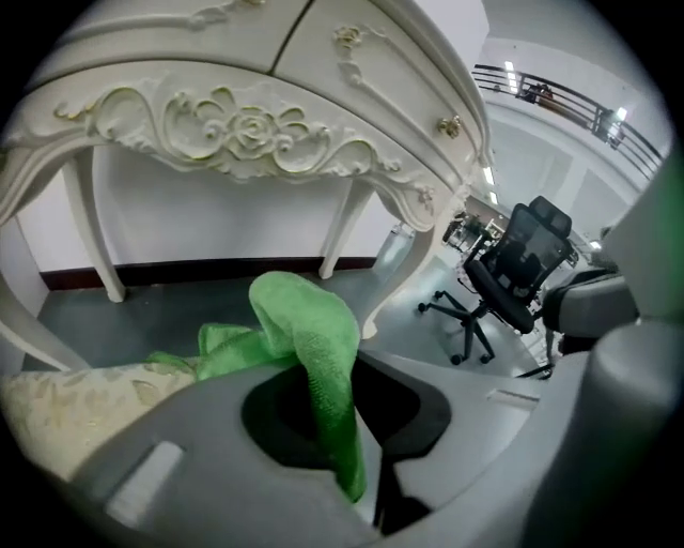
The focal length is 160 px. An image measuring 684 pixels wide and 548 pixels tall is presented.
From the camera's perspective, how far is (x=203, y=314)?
1.598 ft

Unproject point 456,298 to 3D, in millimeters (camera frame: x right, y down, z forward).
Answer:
(1197, 270, 1473)

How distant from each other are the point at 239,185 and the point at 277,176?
1.547 ft

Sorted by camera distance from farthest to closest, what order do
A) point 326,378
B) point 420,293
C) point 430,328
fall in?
point 420,293 > point 430,328 > point 326,378

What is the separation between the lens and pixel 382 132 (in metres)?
0.146

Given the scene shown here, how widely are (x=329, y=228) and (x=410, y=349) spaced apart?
0.748m

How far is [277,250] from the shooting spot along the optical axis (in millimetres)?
711

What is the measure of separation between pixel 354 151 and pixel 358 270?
38.97 inches

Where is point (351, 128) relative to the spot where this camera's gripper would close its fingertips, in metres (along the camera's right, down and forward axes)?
(0.000, -0.197, 0.020)

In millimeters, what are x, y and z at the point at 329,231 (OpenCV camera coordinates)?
(-65, -205, 795)

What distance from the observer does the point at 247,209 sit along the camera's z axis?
1.696 ft

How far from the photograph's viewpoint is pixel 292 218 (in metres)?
0.643

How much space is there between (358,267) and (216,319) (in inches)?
34.73

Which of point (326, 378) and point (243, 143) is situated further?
point (243, 143)

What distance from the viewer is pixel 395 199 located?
22.4 centimetres

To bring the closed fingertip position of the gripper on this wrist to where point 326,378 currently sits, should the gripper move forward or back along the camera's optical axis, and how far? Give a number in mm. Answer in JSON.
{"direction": "back", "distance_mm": 37}

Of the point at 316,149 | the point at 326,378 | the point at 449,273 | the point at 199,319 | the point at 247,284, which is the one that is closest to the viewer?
the point at 326,378

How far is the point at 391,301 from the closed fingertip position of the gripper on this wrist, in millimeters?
945

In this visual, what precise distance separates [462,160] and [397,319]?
82.8 centimetres

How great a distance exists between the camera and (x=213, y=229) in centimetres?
48.8

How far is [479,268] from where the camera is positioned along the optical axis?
2.597 feet

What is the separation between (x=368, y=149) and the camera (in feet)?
0.497

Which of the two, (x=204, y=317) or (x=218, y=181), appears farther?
(x=204, y=317)

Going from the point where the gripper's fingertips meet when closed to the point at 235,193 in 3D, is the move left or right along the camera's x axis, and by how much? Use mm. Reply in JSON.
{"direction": "left", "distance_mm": 372}

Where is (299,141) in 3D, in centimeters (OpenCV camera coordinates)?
(-3.8, -11.5, 11.7)

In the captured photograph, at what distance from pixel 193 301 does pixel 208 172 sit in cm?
47.5

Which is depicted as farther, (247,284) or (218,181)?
(247,284)
